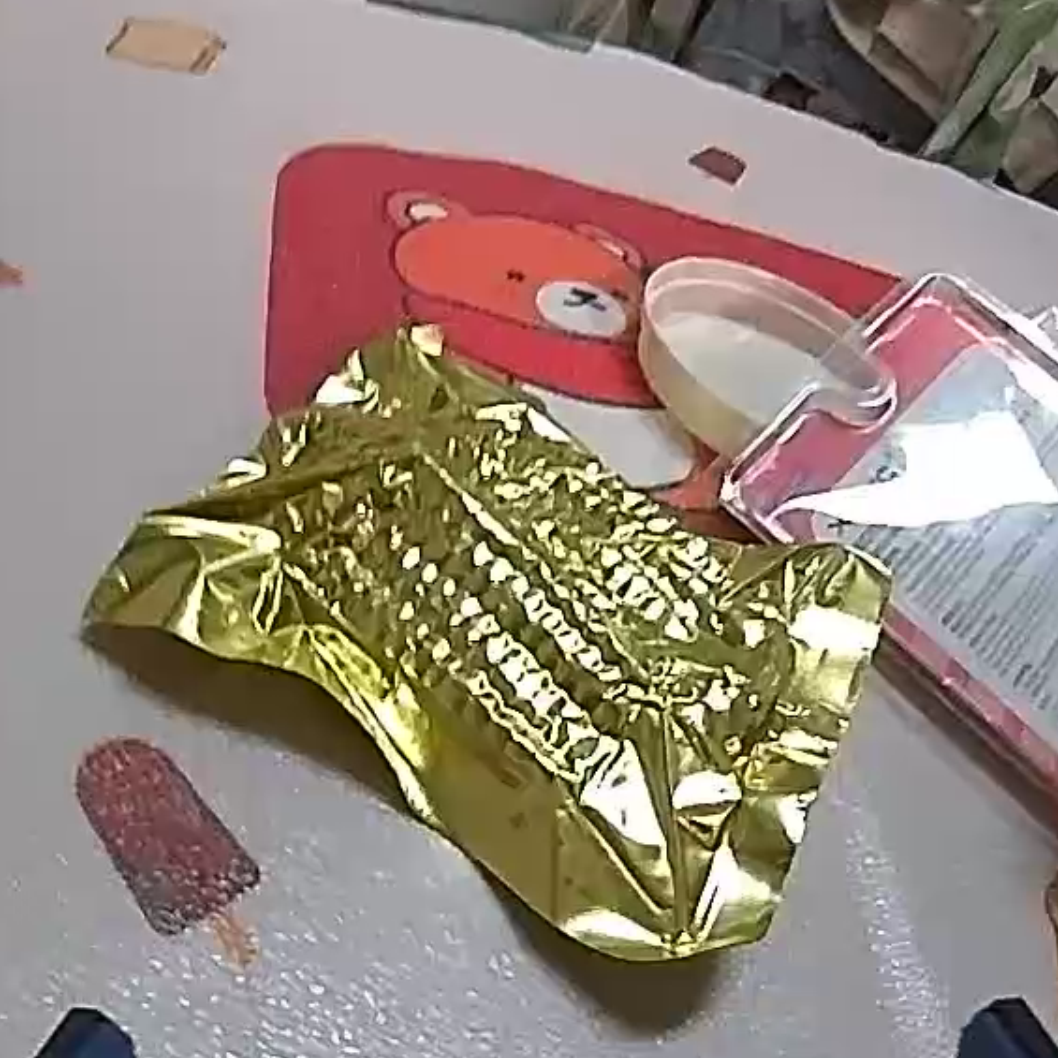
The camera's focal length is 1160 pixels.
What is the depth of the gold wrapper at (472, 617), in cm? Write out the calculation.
Real size ~ 12.3 cm
Opposite edges: (217, 482), (811, 797)
Apparent size = sqrt((811 - 217)**2 + (797 - 482)**2) = 672 px
Distance from the camera = focal length * real size / apparent size = 1160 * 12.3 / 672 = 21.2 cm
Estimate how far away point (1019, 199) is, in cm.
55.8
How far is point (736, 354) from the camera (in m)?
0.304
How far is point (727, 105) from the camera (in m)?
0.486
